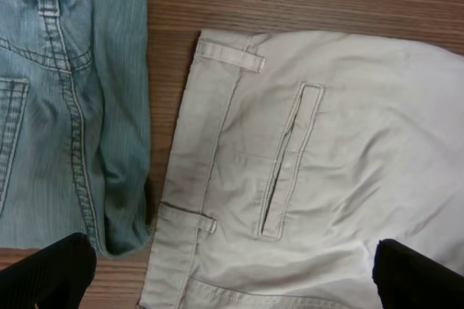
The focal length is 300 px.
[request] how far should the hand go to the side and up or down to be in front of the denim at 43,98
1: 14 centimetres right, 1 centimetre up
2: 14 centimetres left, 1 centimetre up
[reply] 2: 14 centimetres left, 1 centimetre up
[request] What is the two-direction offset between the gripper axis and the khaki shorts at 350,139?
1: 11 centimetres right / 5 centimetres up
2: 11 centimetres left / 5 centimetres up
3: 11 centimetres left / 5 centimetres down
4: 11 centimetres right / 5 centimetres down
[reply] 4: 11 centimetres right / 5 centimetres down
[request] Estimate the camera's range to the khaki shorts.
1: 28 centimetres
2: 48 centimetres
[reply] 1: 28 centimetres
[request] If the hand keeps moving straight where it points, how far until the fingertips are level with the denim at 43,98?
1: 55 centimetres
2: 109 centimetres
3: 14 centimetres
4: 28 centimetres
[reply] 3: 14 centimetres
